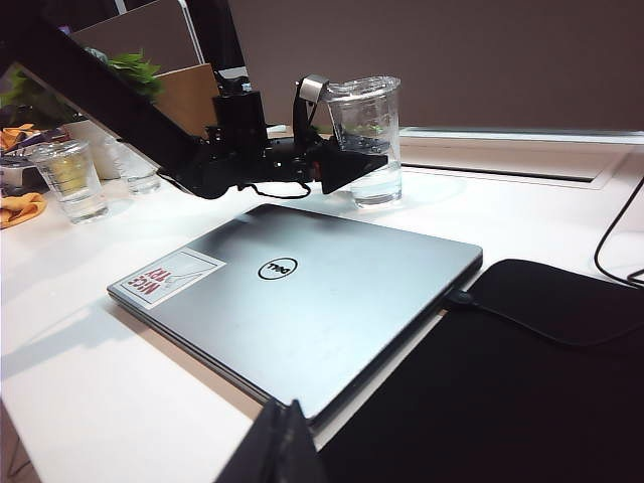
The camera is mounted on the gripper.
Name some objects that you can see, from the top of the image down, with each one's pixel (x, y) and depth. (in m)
- orange cloth: [9, 137]; 1.354 m
- orange cloth: [15, 210]; 0.880 m
- black cable: [456, 299]; 0.366 m
- silver laptop: [286, 304]; 0.398 m
- black mouse pad: [482, 396]; 0.284 m

